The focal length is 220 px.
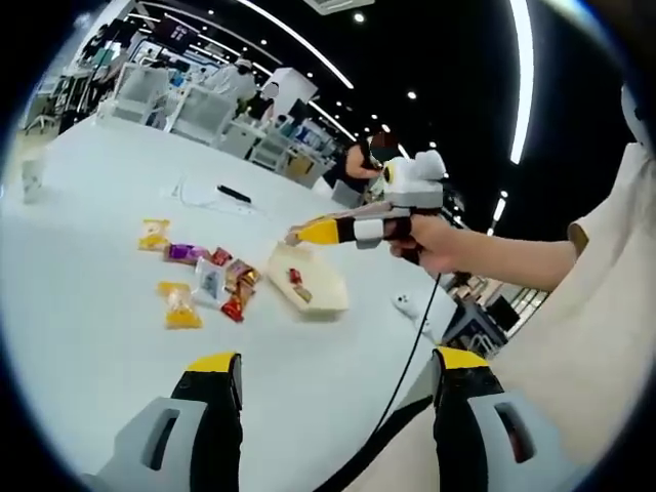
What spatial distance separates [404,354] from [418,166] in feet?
1.550

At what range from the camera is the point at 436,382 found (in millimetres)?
84

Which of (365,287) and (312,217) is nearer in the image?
(365,287)

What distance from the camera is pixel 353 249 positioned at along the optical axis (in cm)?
94.5

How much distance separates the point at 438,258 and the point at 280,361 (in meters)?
0.263

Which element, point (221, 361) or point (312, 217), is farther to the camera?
point (312, 217)

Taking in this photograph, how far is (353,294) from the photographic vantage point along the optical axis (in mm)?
604

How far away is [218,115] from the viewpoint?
1.239 meters

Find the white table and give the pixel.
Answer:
[91, 347]

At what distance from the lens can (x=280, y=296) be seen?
0.404m

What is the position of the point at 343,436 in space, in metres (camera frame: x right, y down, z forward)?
(0.015, 0.261, 0.224)

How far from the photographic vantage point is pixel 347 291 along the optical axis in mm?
600

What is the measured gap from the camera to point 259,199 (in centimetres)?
72.5

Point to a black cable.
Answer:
(401, 380)

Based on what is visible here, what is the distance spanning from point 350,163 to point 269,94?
9.744 ft

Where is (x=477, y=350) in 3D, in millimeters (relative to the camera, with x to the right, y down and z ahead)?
(1750, 1199, 2016)

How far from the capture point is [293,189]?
1.156 meters

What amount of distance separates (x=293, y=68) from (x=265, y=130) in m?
3.033

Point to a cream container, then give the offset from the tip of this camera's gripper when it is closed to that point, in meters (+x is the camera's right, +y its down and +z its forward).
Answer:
(306,279), offset (-0.058, 0.015, 0.378)

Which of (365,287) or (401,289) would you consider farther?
(401,289)
